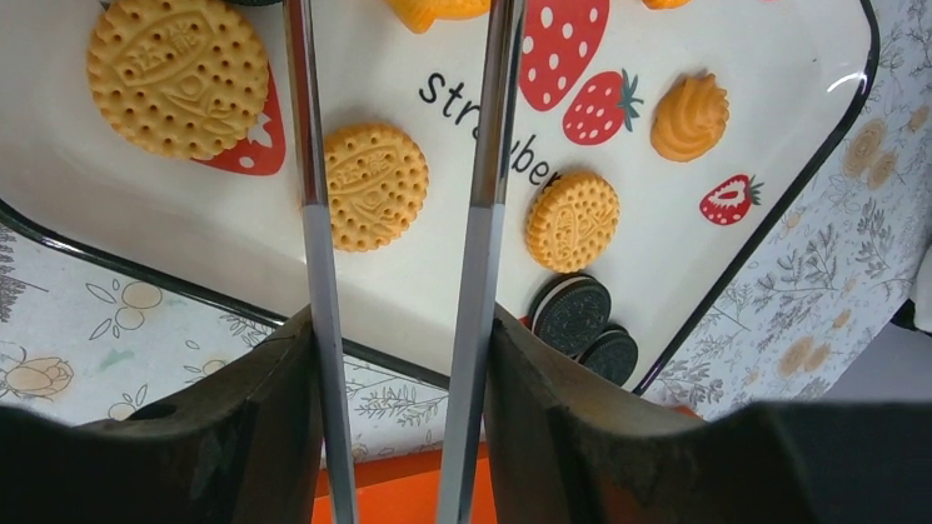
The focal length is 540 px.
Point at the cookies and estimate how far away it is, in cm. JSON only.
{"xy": [374, 186], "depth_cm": 19.3}
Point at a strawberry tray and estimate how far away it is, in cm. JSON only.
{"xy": [247, 254], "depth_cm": 19.7}
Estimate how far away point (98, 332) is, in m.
0.187
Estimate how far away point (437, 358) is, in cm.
26.1
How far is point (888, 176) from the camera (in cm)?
38.0
